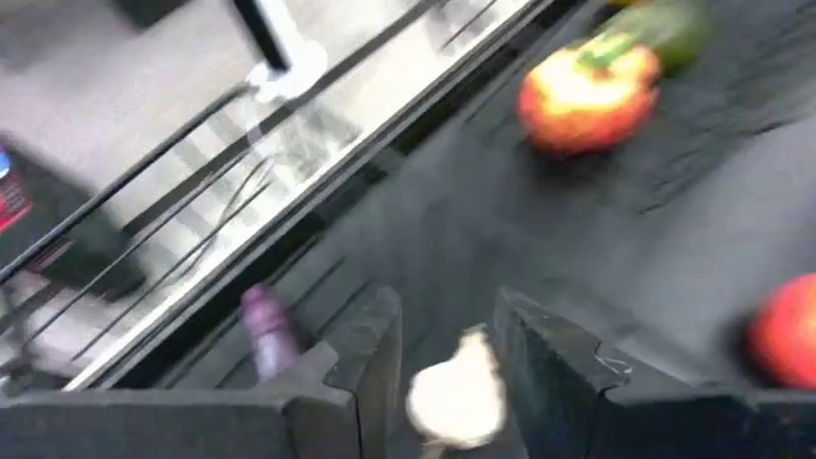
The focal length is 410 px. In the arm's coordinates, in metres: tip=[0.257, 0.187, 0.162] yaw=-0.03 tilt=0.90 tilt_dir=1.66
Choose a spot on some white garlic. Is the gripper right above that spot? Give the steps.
White garlic: at (455, 398)
Going straight down, the gripper lands at: (467, 391)
Gap right in the picture ≈ -0.006 m
Gap up in the picture ≈ -0.003 m
Picture right, in the arm's axes = (cos(yaw), sin(yaw)) = (cos(-0.03), sin(-0.03)) = (1.000, -0.030)
Picture up, in the arm's axes = (-sin(yaw), cos(yaw)) = (0.030, 1.000)
Move = gap right × picture right + gap up × picture up = -0.006 × (1.000, -0.030) + (-0.003) × (0.030, 1.000) = (-0.006, -0.003) m
New position = tip + move = (0.257, 0.187) + (-0.006, -0.003) = (0.251, 0.184) m
Length of the move = √((-0.006)² + (-0.003)²) = 0.007 m
Lined up (within 0.02 m)? 0.007 < 0.02, so yes
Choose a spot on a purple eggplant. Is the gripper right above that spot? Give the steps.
Purple eggplant: at (268, 329)
Going straight down, the gripper lands at: (467, 391)
Gap right in the picture ≈ -0.118 m
Gap up in the picture ≈ 0.038 m
Picture right, in the arm's axes = (cos(yaw), sin(yaw)) = (cos(-0.03), sin(-0.03)) = (1.000, -0.030)
Picture up, in the arm's axes = (-sin(yaw), cos(yaw)) = (0.030, 1.000)
Move = gap right × picture right + gap up × picture up = -0.118 × (1.000, -0.030) + 0.038 × (0.030, 1.000) = (-0.117, 0.042) m
New position = tip + move = (0.257, 0.187) + (-0.117, 0.042) = (0.140, 0.229) m
Length of the move = √((-0.117)² + 0.042²) = 0.124 m
Lined up (within 0.02 m)? 0.124 ≥ 0.02, so no
